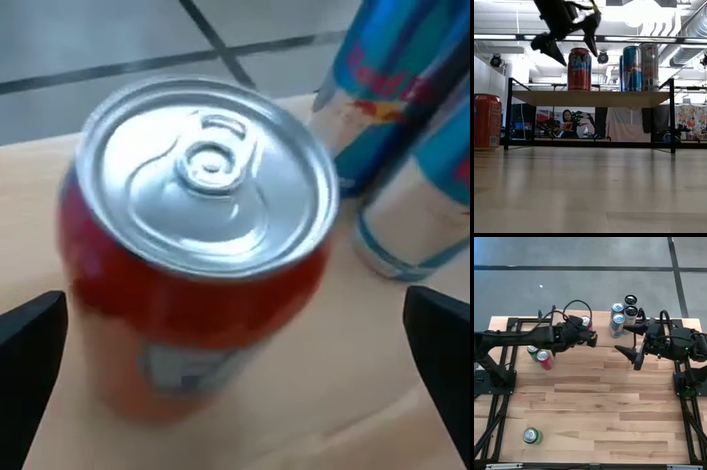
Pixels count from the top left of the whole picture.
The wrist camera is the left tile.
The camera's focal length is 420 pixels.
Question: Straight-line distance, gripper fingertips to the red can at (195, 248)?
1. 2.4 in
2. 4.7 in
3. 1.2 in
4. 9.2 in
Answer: 3

